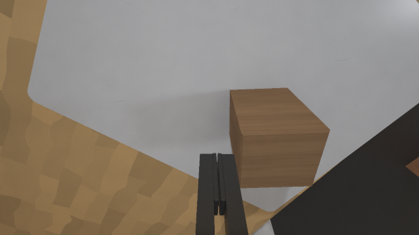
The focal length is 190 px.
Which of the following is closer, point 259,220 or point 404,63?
point 404,63

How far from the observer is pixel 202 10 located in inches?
6.89

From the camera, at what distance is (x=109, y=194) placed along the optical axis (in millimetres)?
298

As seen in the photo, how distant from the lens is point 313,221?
153.4 cm

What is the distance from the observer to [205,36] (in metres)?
0.186

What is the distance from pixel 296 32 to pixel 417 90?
6.36 inches

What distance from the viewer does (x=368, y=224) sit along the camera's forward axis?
5.107ft

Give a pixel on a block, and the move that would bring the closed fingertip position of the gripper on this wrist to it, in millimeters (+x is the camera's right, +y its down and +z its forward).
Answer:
[274, 138], offset (43, -11, 21)

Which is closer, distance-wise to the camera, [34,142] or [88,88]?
[88,88]

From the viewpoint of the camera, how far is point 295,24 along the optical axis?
7.11 inches

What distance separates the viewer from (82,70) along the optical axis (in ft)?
0.662

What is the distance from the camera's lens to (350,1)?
17.2cm

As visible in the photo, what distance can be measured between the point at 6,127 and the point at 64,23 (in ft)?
0.540

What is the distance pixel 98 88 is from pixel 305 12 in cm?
22.5

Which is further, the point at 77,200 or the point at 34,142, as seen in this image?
the point at 77,200

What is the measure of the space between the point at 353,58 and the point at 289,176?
0.143 metres

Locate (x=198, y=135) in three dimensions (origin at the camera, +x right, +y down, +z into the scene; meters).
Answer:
(-0.015, 0.023, 0.243)

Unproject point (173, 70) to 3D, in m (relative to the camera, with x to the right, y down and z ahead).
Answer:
(-0.039, -0.050, 0.202)
